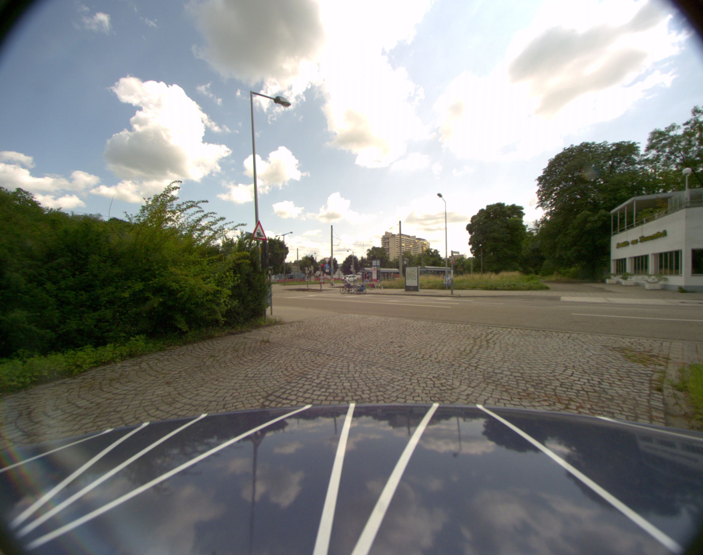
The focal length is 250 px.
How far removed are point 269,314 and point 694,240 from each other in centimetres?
2353

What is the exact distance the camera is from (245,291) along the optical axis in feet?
25.6

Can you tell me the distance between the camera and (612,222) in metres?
25.4

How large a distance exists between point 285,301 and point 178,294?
1110 centimetres

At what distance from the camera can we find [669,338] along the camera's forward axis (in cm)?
624

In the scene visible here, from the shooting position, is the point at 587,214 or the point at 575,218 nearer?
the point at 587,214

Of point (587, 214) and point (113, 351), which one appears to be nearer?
point (113, 351)

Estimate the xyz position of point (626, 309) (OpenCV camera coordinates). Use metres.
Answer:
(13.22, 1.42, 11.92)

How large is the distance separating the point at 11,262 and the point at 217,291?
3497mm

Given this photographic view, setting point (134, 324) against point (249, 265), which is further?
point (249, 265)

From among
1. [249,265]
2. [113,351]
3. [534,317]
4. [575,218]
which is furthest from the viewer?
[575,218]

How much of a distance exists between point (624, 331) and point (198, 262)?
39.8ft

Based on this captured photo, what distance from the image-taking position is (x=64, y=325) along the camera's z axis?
14.4 feet

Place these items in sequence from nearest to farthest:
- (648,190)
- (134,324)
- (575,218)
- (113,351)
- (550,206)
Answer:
(113,351) → (134,324) → (648,190) → (575,218) → (550,206)

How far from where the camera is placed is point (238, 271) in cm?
768

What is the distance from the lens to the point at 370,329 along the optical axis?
306 inches

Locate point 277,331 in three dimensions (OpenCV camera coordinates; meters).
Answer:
(-2.42, 1.63, 7.90)

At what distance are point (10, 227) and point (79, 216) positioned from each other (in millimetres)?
103541

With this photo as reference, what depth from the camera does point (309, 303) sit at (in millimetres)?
14972

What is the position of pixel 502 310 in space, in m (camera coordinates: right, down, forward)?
(7.00, 1.40, 11.53)

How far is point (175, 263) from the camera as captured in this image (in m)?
6.07

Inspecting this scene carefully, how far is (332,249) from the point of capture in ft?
143

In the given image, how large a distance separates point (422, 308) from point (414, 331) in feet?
16.6
